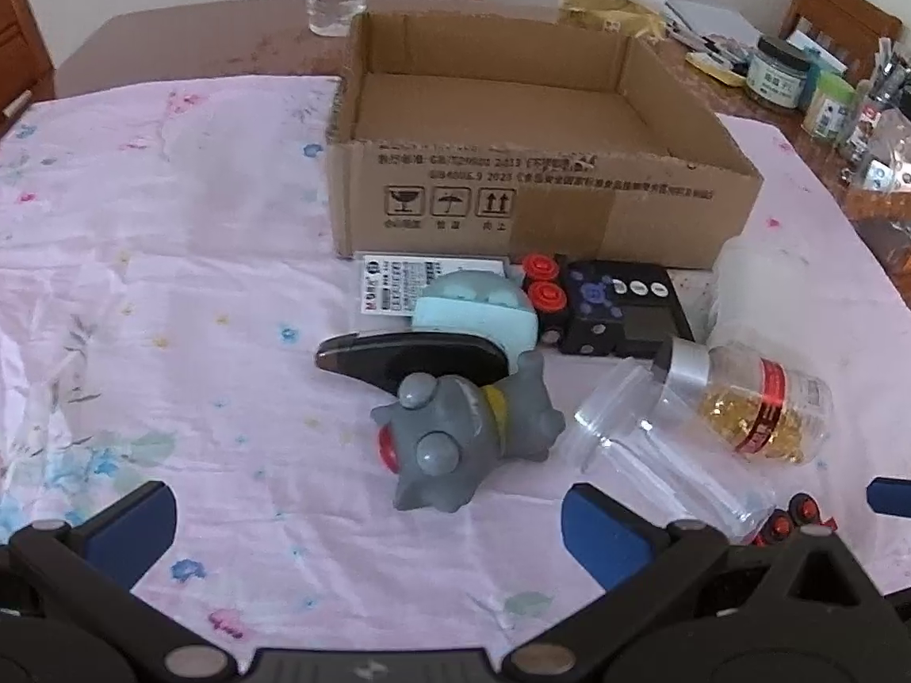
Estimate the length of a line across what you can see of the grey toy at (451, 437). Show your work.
Actual size: about 7.2 cm
Edges: (381, 455), (557, 411)
Size in the image = sqrt((557 - 381)^2 + (455 - 411)^2) = 181 px
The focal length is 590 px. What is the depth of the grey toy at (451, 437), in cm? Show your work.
Distance from the camera = focal length * actual size / size in the image = 590 * 7.2 / 181 = 23.5 cm
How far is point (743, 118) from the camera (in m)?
0.489
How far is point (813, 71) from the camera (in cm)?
49.4
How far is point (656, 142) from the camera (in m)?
0.409
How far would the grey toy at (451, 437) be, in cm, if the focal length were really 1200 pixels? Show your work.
Distance from the camera = focal length * actual size / size in the image = 1200 * 7.2 / 181 = 47.7 cm
